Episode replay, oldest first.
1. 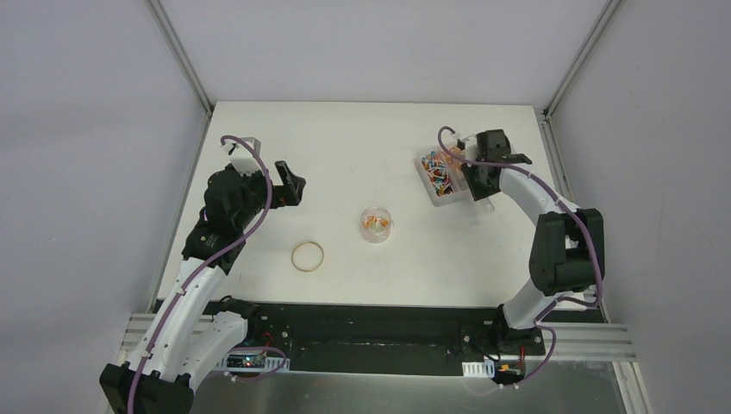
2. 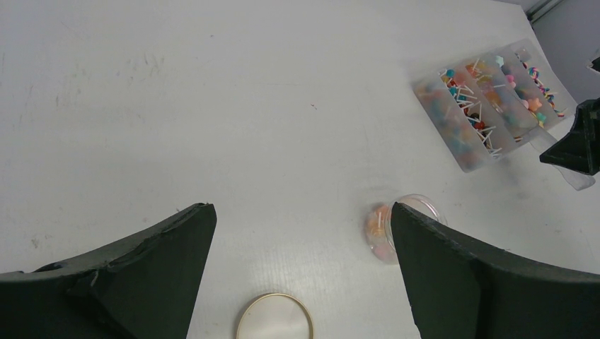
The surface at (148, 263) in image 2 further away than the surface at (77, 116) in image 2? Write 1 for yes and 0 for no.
0

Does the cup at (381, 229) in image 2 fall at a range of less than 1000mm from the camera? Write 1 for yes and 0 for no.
1

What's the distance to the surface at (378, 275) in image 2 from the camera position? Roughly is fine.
400mm

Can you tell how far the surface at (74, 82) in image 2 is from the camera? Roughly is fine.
365mm

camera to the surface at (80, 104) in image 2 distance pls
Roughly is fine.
358mm

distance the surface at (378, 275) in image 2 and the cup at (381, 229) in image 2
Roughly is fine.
59mm

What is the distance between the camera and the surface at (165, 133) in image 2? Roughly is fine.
376mm

